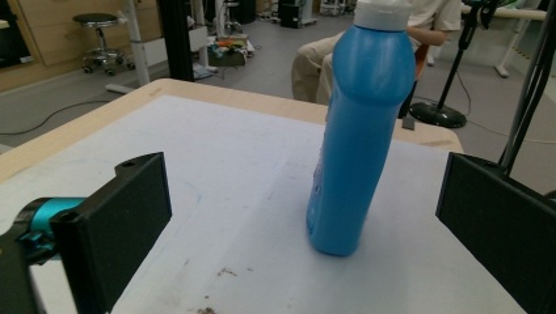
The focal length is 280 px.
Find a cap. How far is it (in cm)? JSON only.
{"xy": [380, 15], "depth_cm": 16.3}
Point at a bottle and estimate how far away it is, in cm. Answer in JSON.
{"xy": [373, 58], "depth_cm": 16.0}
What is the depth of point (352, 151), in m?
0.183
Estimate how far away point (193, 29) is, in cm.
211.6
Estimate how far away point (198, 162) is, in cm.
33.9
